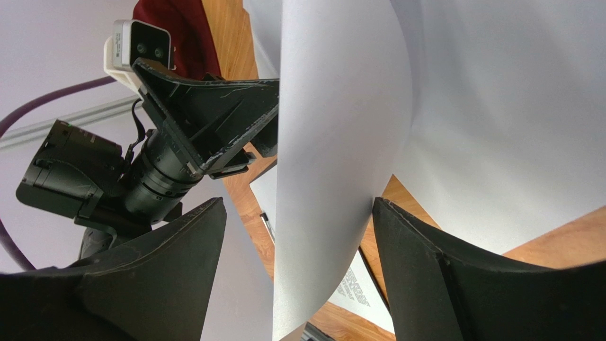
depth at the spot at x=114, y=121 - 81.5 centimeters
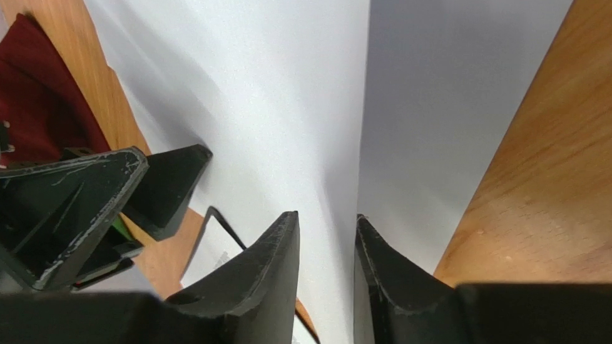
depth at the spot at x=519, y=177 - 11.7 centimeters
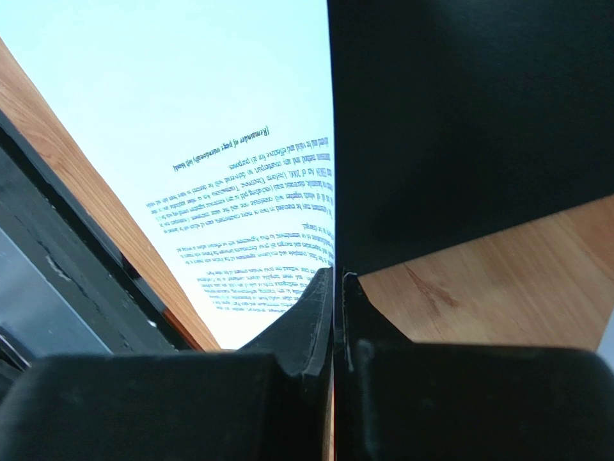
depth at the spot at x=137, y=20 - 16.9 centimeters
